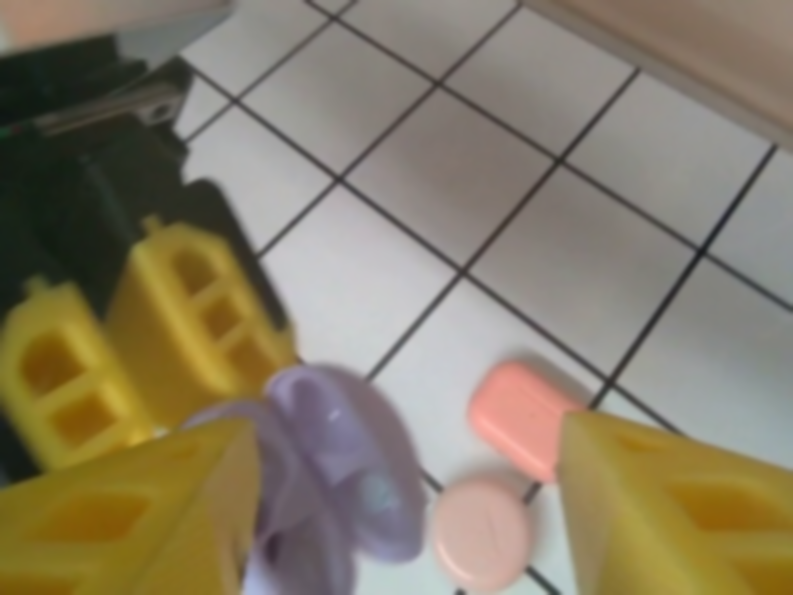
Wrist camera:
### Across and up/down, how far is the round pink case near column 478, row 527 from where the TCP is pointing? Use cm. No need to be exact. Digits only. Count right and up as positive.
[4, -19]

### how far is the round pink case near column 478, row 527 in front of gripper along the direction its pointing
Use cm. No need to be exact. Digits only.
13

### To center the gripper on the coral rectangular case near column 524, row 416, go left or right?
right

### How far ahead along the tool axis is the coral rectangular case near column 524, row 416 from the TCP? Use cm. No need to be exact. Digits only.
17

